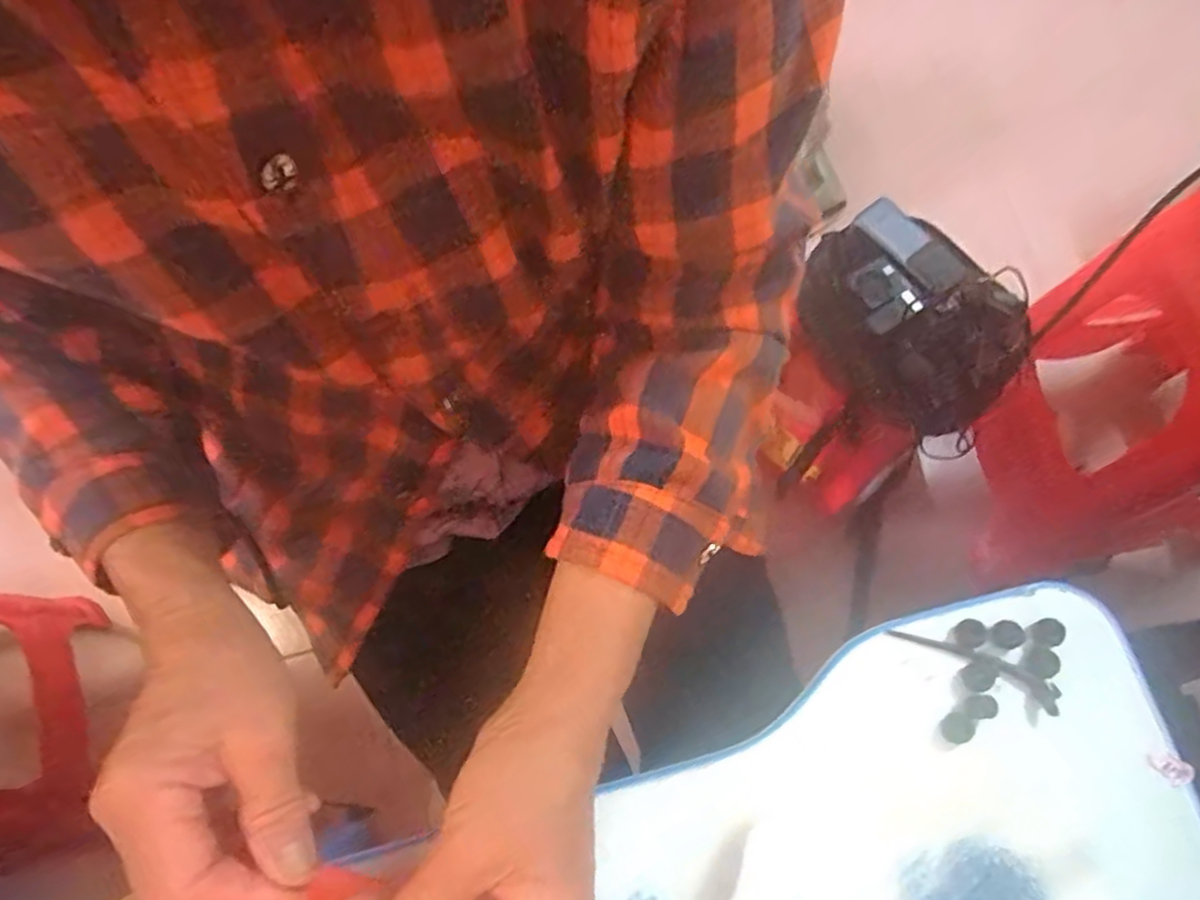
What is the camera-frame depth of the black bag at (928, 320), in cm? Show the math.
Edge pixels: (813, 248), (998, 397)
Real size across the line of sight ≈ 25.7 cm
Size in the image = √((998 - 813)² + (397 - 248)²) = 238 px
Focal length ≈ 710 px
Distance from the camera = focal length × real size / size in the image = 710 × 25.7 / 238 = 76.7 cm
